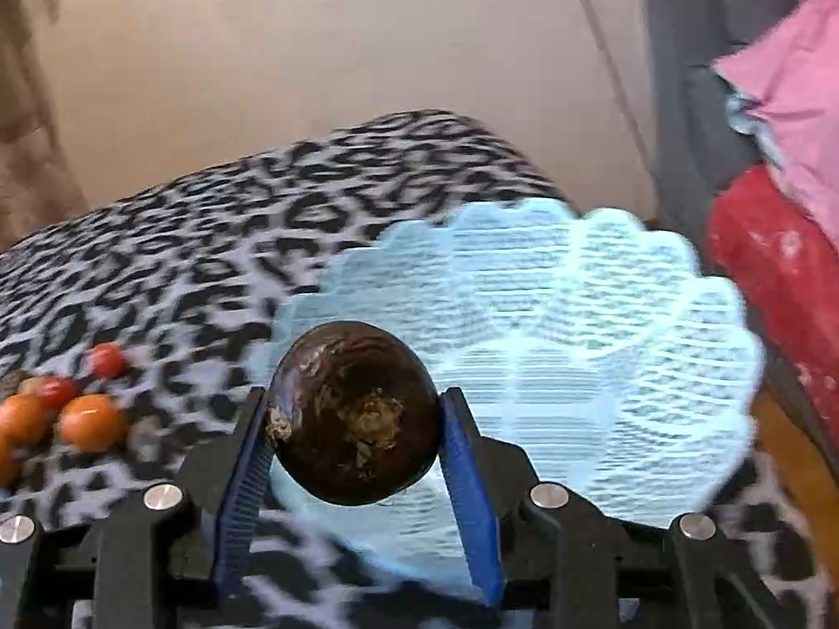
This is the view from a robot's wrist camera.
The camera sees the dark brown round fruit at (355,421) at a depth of 10.2 cm.
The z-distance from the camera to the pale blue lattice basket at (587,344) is 24.5 cm.
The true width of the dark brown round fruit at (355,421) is 3.8 cm.
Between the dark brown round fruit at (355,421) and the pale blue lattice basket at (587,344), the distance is 19.0 cm.
